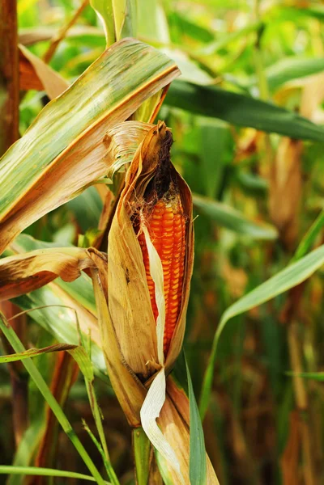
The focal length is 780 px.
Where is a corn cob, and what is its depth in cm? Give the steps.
Pixel: (169, 255)
Edge pixels: (166, 354), (171, 184)
Apparent size = √((171 − 166)² + (354 − 184)²) = 170 px
True size ≈ 14.9 cm
Depth = focal length × true size / apparent size = 780 × 14.9 / 170 = 68.4 cm
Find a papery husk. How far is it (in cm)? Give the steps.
Pixel: (132, 265)
Edge pixels: (139, 374), (159, 122)
Apparent size = √((159 − 139)² + (374 − 122)²) = 253 px
True size ≈ 22.2 cm
Depth = focal length × true size / apparent size = 780 × 22.2 / 253 = 68.4 cm
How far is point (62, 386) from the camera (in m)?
0.854
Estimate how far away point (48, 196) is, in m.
0.712
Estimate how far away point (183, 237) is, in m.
0.688
